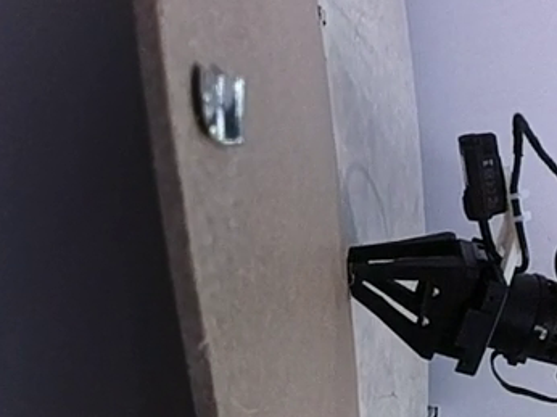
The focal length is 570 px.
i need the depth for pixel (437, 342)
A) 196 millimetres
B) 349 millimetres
B
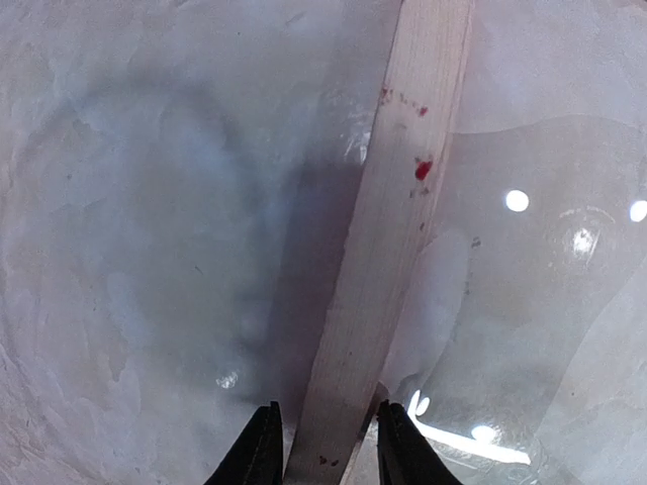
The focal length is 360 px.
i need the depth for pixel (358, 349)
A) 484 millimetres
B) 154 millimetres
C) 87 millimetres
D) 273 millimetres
C
